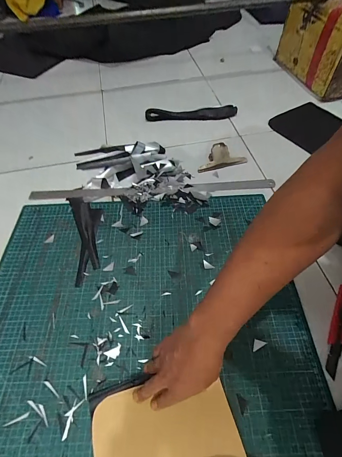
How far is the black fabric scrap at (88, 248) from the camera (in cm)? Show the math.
Opposite edges: (74, 198), (80, 286)
Actual size: about 20.3 cm
Size in the image = sqrt((80 - 74)^2 + (286 - 198)^2) = 88 px
Focal length: about 260 px
Distance from the camera = focal length * actual size / size in the image = 260 * 20.3 / 88 = 60.0 cm
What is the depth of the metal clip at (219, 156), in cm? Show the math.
Opposite edges: (197, 170), (247, 159)
Actual size: about 13.7 cm
Size in the image = sqrt((247 - 197)^2 + (170 - 159)^2) = 51 px
Distance from the camera = focal length * actual size / size in the image = 260 * 13.7 / 51 = 69.8 cm
